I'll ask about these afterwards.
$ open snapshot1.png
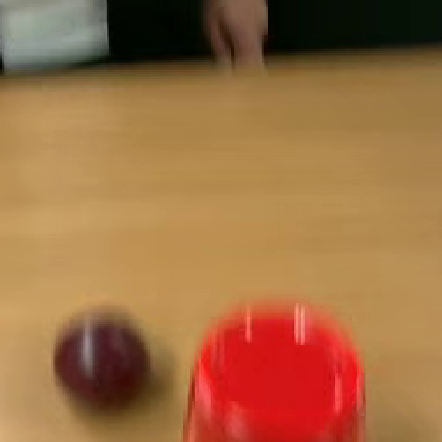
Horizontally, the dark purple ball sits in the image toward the left.
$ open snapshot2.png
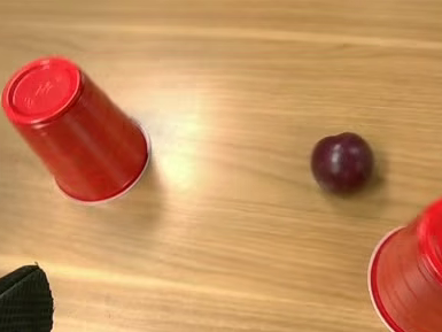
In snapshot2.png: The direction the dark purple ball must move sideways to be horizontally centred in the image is left.
